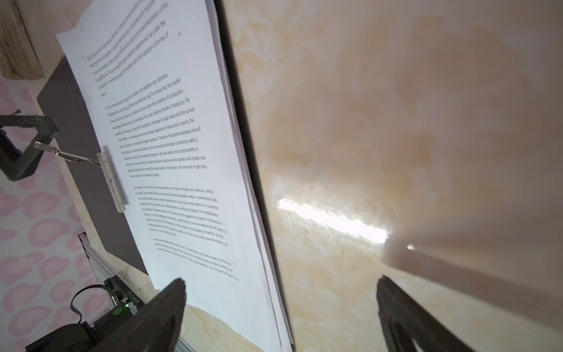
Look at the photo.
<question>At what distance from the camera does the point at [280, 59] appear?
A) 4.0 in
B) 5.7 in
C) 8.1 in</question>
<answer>A</answer>
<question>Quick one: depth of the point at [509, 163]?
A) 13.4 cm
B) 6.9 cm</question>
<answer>B</answer>
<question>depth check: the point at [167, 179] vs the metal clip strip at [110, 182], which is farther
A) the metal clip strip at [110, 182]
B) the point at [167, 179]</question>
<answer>A</answer>
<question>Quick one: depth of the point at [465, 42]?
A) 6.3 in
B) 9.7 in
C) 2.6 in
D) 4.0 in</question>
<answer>C</answer>
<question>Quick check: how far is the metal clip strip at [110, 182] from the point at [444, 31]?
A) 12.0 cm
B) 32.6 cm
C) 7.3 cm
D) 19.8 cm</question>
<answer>B</answer>
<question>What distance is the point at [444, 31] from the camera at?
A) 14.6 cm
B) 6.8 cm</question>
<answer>B</answer>
